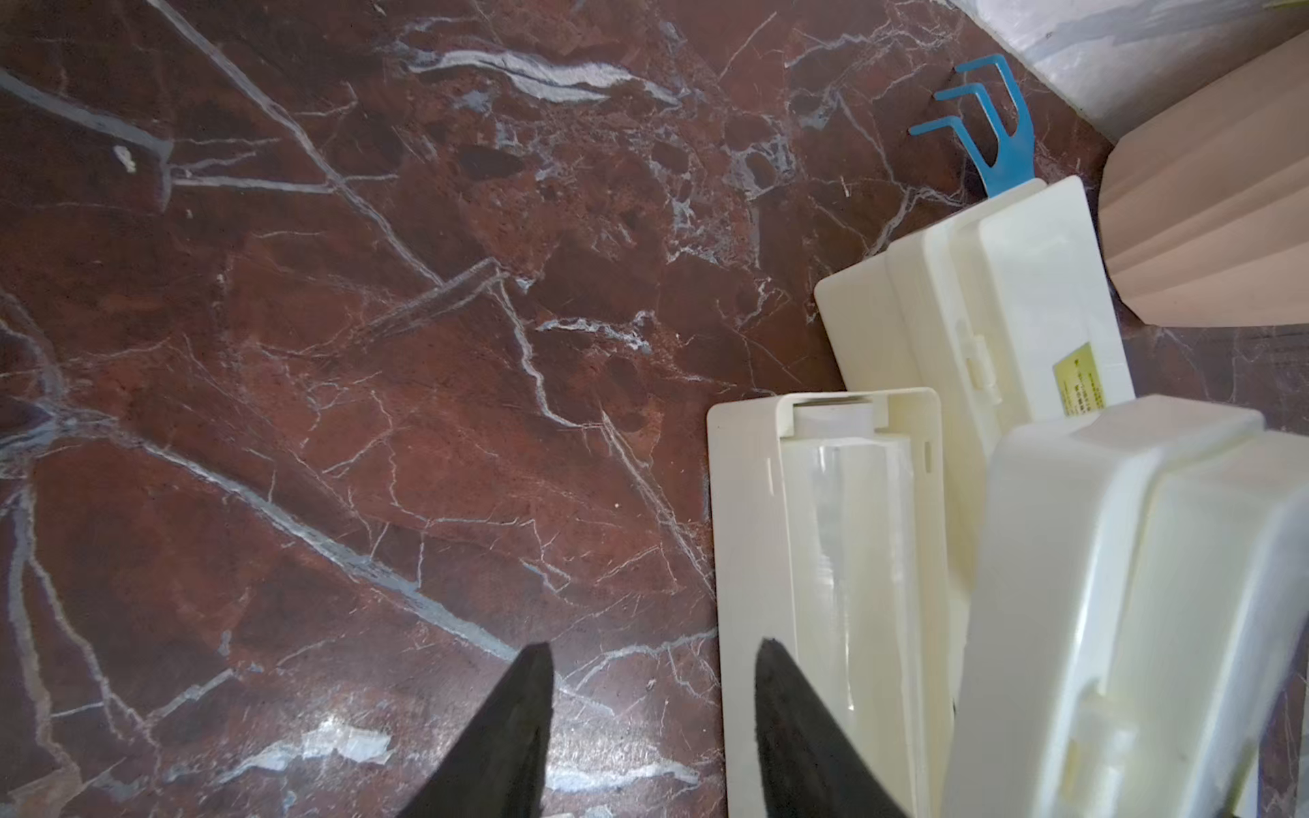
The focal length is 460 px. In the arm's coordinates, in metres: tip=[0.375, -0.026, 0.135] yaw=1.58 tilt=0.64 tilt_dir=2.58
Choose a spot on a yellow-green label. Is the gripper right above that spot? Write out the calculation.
Yellow-green label: at (1074, 370)
Going straight down, the gripper lands at: (551, 541)
Gap right in the image ~ 0.215 m
Gap up in the image ~ 0.071 m
Image right, in the arm's axes = (cos(yaw), sin(yaw)) = (cos(1.58), sin(1.58)) = (-0.009, 1.000)
Image up, in the arm's axes = (-sin(yaw), cos(yaw)) = (-1.000, -0.009)
Move = gap right * image right + gap up * image up = 0.215 * (-0.009, 1.000) + 0.071 * (-1.000, -0.009) = (-0.073, 0.214) m
New position = tip + move = (0.375, -0.026) + (-0.073, 0.214) = (0.302, 0.188) m
Distance to move = sqrt((-0.073)**2 + 0.214**2) = 0.226 m
Lined up (within 0.02 m)? 0.226 >= 0.02, so no
